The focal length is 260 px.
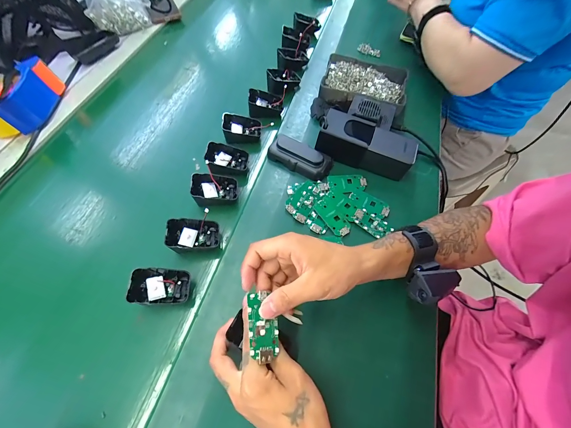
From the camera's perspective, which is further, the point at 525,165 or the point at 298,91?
the point at 525,165

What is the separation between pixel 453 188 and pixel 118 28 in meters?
0.975

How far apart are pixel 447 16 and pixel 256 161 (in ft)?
1.563

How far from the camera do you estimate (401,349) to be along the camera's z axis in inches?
12.58

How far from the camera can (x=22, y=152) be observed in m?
0.462

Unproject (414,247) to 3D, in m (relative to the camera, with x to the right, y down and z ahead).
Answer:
(0.148, 0.039, 0.300)

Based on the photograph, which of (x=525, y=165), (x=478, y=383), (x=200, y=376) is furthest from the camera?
(x=525, y=165)

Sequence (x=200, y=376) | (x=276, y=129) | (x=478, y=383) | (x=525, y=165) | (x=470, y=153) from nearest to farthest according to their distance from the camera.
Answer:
(x=200, y=376) → (x=478, y=383) → (x=276, y=129) → (x=470, y=153) → (x=525, y=165)

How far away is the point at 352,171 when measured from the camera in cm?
44.7

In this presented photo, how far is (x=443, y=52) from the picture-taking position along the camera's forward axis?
1.638ft

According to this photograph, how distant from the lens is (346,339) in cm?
33.2

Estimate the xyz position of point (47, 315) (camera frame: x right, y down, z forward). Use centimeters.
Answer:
(-37.8, 16.1, 41.5)

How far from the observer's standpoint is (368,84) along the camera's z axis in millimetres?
521

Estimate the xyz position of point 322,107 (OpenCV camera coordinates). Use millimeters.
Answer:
(70, -201, 494)

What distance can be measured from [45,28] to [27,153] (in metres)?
0.404

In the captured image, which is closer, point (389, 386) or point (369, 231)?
point (389, 386)

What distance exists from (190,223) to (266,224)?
4.35 inches

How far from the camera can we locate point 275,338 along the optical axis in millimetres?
256

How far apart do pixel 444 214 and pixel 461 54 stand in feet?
1.109

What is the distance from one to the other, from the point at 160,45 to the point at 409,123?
674mm

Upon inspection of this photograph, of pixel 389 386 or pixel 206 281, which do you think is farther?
pixel 206 281

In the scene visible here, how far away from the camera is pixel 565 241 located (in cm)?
25.5

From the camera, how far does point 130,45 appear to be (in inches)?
25.24
